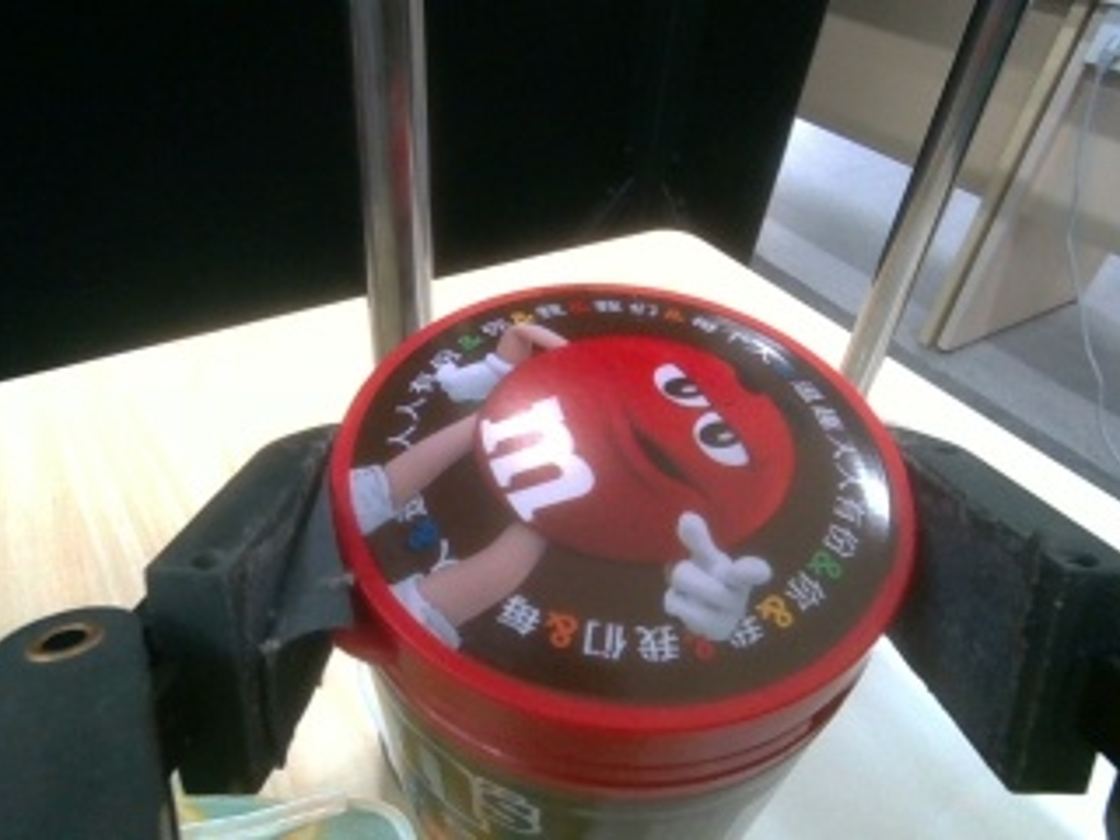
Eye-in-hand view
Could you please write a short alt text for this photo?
A round container with a red-rimmed lid showing a red cartoon candy character sits between two dark gripper jaws on a pale wooden table.
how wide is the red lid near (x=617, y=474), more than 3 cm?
yep
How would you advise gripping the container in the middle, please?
Hold it gently around the sides, keeping it upright.
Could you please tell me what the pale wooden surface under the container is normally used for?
Putting things on or working at.
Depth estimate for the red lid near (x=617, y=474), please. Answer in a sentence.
The camera depth at the red lid near (x=617, y=474) is 8.0 cm.
